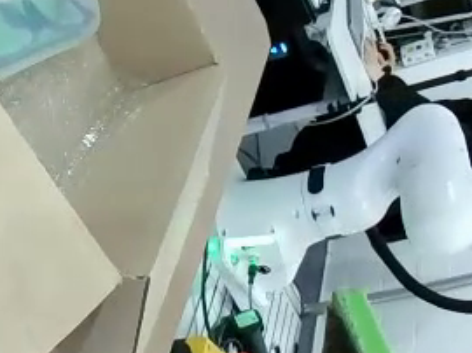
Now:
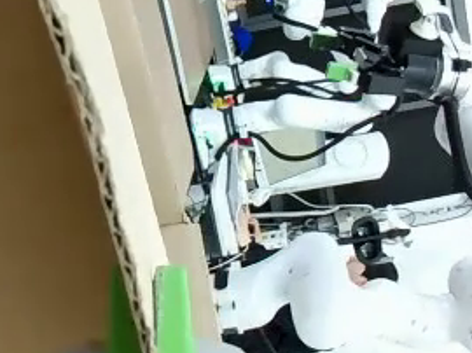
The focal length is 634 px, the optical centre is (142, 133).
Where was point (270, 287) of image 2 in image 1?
[375, 182]
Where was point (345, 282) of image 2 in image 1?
[463, 167]
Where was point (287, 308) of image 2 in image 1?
[398, 204]
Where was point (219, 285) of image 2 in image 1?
[313, 187]
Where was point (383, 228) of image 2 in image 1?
out of view
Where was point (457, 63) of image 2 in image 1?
out of view
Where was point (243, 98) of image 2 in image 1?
out of view
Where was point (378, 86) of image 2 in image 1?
out of view
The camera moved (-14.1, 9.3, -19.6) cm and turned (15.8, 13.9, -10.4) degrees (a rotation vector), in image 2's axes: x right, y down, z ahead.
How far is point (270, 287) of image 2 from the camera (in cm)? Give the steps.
In image 1: (375, 182)
Lens distortion: too large to triangulate
Depth ≈ 109.4 cm
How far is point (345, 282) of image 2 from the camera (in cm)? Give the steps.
In image 1: (463, 167)
Lens distortion: too large to triangulate
Depth ≈ 105.3 cm
